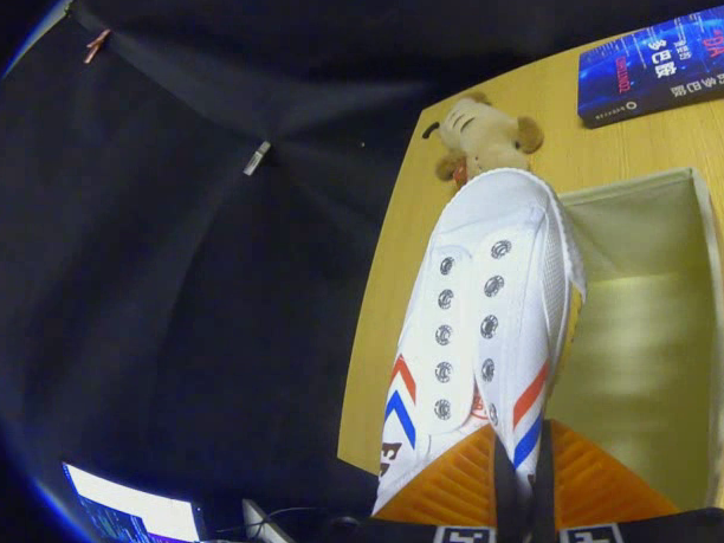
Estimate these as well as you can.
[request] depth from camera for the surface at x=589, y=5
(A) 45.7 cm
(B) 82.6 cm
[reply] A
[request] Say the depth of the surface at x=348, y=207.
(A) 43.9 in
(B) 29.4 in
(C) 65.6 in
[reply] A
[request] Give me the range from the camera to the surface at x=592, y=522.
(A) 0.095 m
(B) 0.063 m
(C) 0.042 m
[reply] B
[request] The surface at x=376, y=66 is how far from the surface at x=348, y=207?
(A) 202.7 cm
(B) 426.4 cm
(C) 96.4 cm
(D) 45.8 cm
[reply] D
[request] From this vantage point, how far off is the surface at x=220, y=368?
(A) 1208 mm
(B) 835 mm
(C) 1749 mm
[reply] B
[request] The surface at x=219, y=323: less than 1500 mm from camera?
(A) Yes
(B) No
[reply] A
